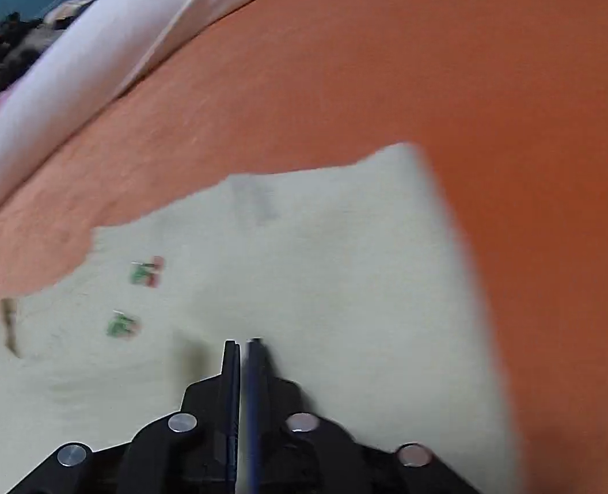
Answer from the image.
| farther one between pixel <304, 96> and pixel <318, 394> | Pixel <304, 96> |
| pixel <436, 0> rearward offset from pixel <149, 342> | 0.127 m |
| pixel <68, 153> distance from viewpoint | 0.480 m |
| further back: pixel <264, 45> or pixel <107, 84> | Pixel <107, 84> |
